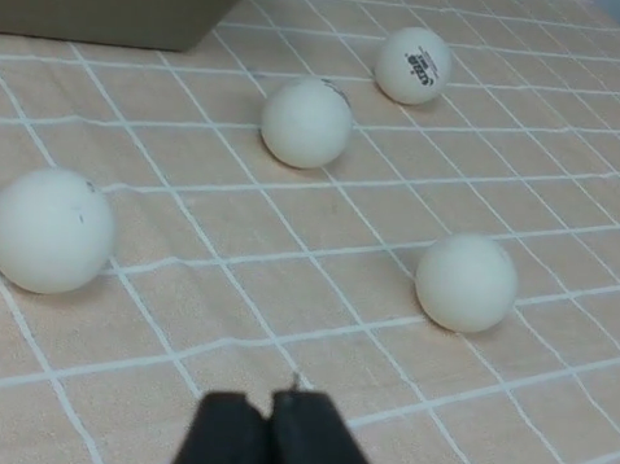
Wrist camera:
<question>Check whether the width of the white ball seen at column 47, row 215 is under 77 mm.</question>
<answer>yep</answer>
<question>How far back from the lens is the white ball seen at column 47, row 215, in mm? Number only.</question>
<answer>346</answer>
